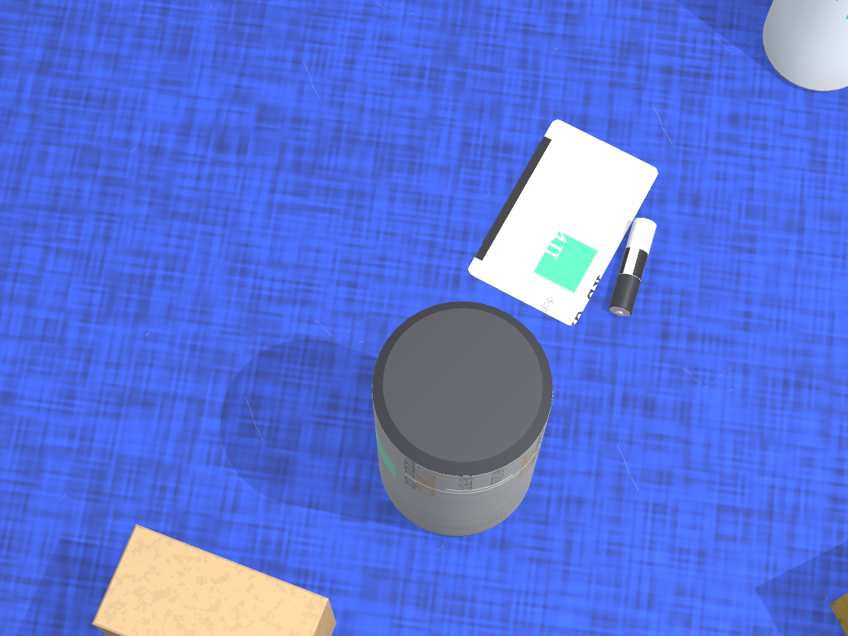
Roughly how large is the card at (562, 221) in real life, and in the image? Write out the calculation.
Real size ≈ 8.5 cm
Opposite edges: (519, 300), (606, 143)
Apparent size = √((606 − 519)² + (300 − 143)²) = 179 px
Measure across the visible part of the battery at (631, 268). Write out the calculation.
Real size ≈ 4.6 cm
Opposite edges: (618, 315), (646, 218)
Apparent size = √((646 − 618)² + (315 − 218)²) = 101 px
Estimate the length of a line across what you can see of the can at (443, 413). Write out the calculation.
Real size ≈ 6.3 cm
Opposite edges: (373, 394), (540, 440)
Apparent size = √((540 − 373)² + (440 − 394)²) = 173 px
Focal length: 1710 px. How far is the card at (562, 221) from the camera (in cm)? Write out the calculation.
Distance = focal length × real size / apparent size = 1710 × 8.5 / 179 = 81.2 cm
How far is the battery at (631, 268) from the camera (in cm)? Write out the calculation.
Distance = focal length × real size / apparent size = 1710 × 4.6 / 101 = 77.9 cm
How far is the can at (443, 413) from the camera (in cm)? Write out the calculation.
Distance = focal length × real size / apparent size = 1710 × 6.3 / 173 = 62.3 cm
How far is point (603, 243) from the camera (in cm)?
76.7
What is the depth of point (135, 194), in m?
0.775
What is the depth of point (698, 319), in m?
0.757
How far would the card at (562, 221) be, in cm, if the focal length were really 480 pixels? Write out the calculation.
Distance = focal length × real size / apparent size = 480 × 8.5 / 179 = 22.8 cm
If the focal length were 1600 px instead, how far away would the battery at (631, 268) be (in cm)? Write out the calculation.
Distance = focal length × real size / apparent size = 1600 × 4.6 / 101 = 72.9 cm
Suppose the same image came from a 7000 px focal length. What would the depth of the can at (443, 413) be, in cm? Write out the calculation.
Distance = focal length × real size / apparent size = 7000 × 6.3 / 173 = 254.9 cm
